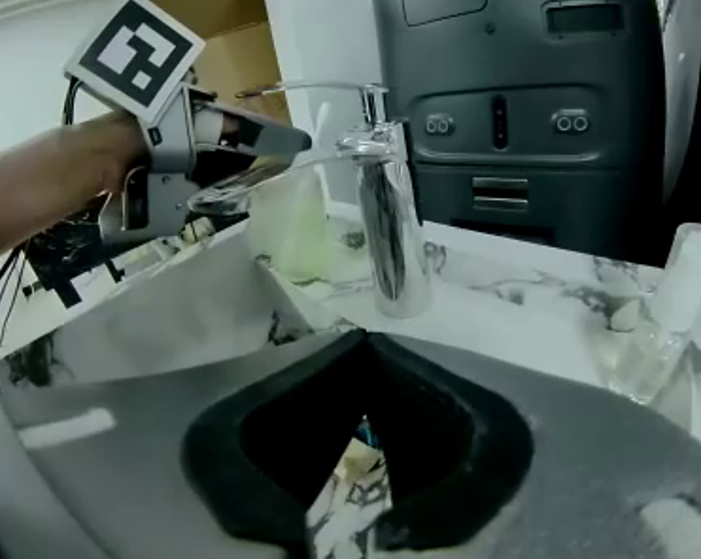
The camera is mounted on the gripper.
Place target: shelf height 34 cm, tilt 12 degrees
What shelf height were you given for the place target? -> The shelf height given for the place target is 34 cm.
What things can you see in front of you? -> A faucet, bottles, a marbled countertop, a person's arm and another gripper
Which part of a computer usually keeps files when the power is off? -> The storage drive
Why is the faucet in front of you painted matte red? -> It isn't red; the faucet has a shiny silver finish.
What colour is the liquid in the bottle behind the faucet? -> Pale yellow-green
Report the depth value at the point @ [291, 221]. Report lengths in centimetres. -> 27.6 centimeters
